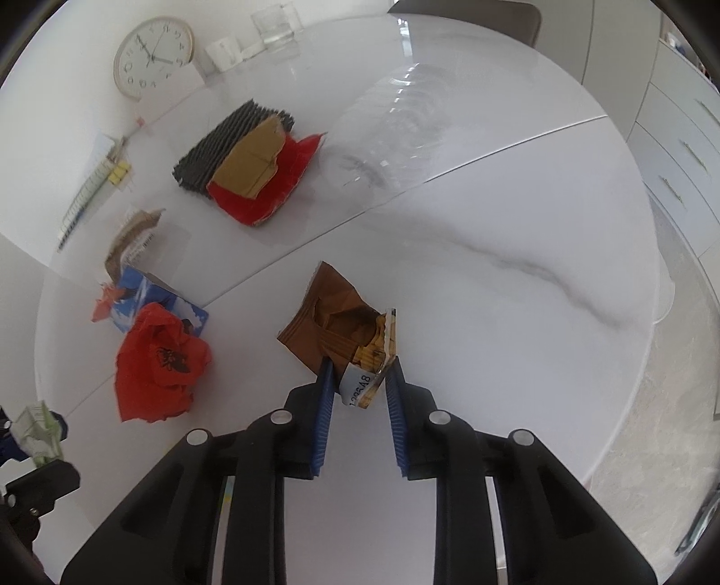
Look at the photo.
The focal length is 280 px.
Which one's nearer, the torn brown snack wrapper @ 338,324 or the spot at 147,257? Answer: The torn brown snack wrapper @ 338,324.
Which is the far one, the spot at 175,190 or the spot at 551,426? Answer: The spot at 175,190.
Estimate the camera's range to the spot at 370,266. Answer: 6.4in.
What distance separates the spot at 425,380 from the camera? Answer: 5.2in.
Measure the torn brown snack wrapper @ 338,324 to the spot at 147,257, straight line. Answer: 9.4in.
What's the length of the vector from the spot at 576,396 to the spot at 175,190? Answer: 16.1in.
